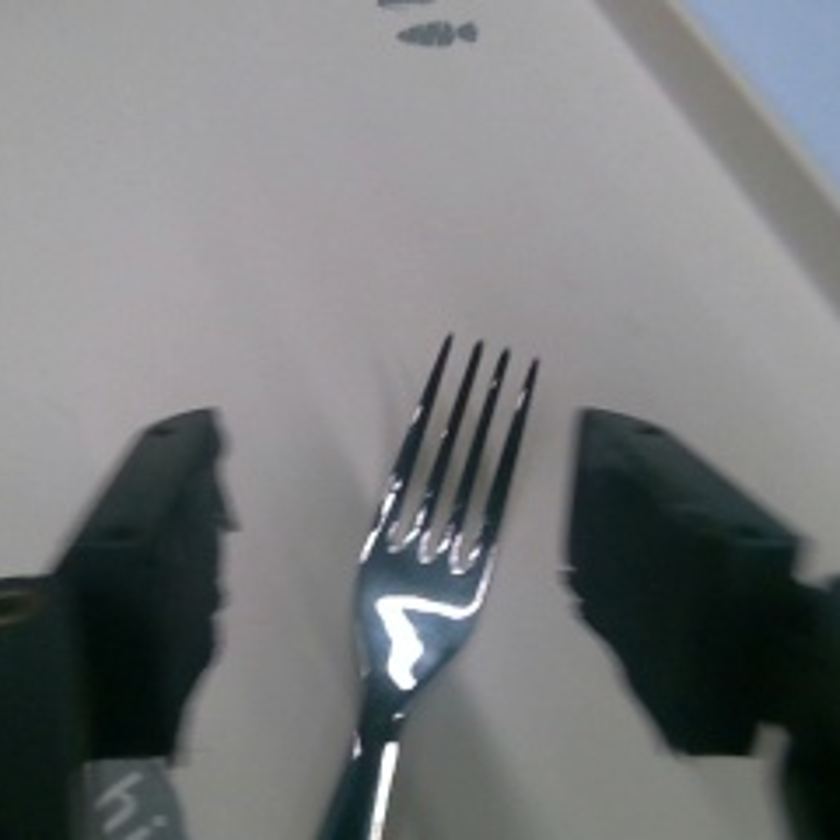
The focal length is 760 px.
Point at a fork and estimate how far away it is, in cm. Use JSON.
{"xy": [425, 572], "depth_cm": 15.0}
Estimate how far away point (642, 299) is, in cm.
17.0
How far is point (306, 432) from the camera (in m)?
0.16
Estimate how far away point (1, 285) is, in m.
0.17
